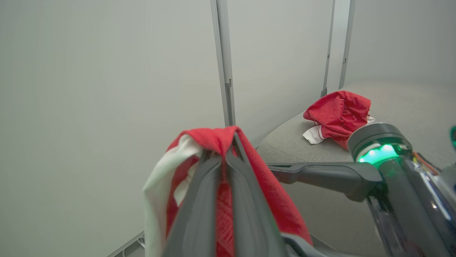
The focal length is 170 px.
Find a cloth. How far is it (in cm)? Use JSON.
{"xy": [337, 111], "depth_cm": 44.7}
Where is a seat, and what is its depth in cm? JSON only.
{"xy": [415, 106], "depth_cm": 58.9}
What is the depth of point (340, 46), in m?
1.342
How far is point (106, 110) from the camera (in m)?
0.456
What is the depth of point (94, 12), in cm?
39.2
